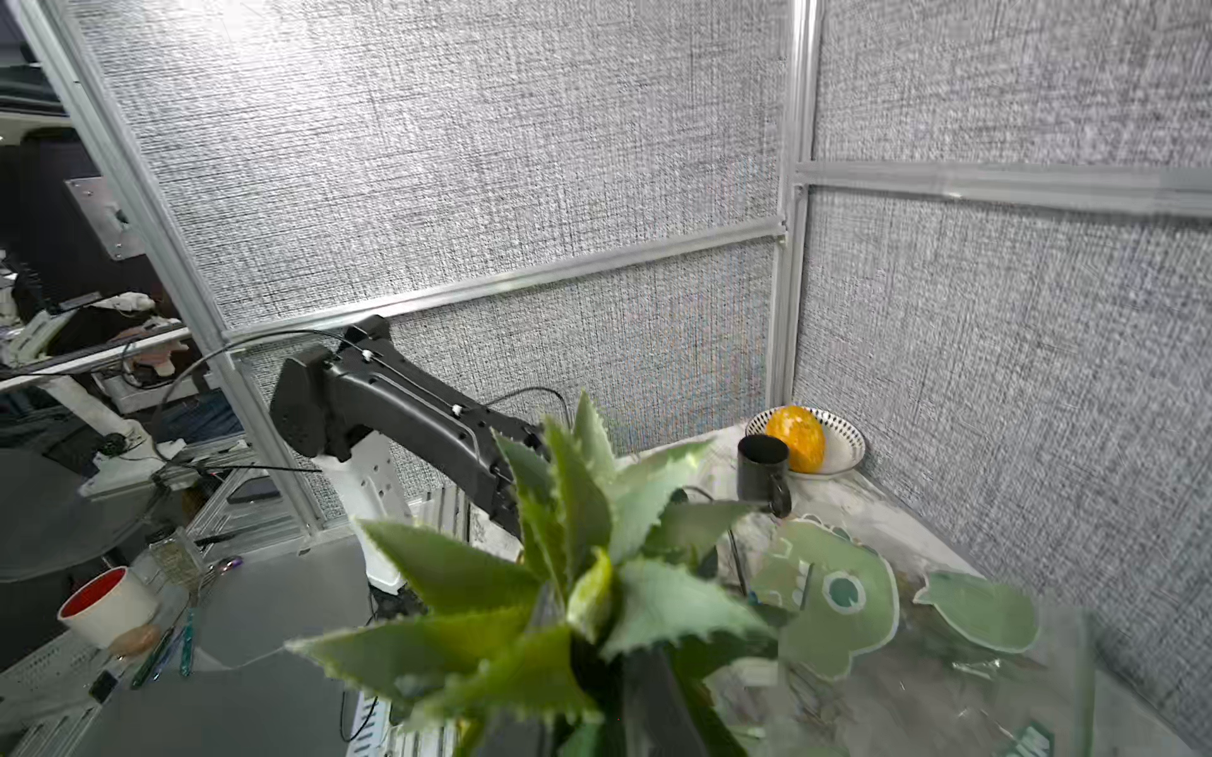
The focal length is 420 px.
the black mug breadth: 73 mm.
the black mug depth estimate: 740 mm.
